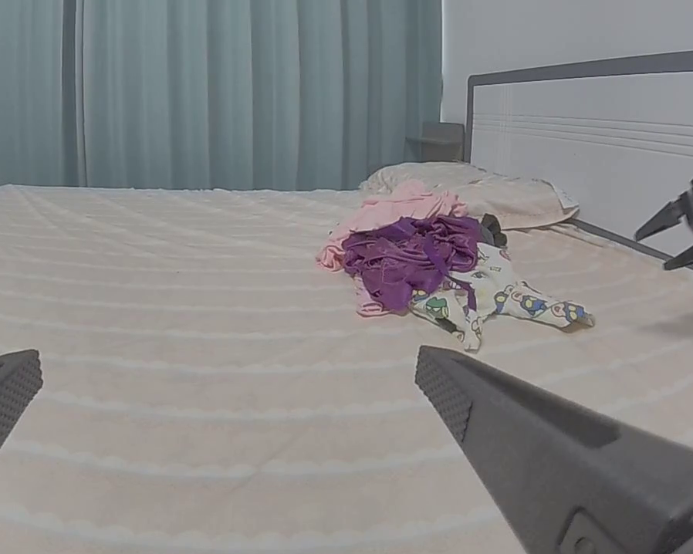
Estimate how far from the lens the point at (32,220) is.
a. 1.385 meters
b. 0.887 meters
b
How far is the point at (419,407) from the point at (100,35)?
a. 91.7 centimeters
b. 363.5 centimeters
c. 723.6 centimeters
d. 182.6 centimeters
d
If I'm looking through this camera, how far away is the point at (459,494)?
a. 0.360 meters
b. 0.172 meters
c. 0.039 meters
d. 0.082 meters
a
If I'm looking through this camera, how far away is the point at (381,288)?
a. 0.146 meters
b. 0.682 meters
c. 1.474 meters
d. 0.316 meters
b
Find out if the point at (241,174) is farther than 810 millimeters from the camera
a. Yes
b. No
a
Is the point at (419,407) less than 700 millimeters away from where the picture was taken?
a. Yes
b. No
a
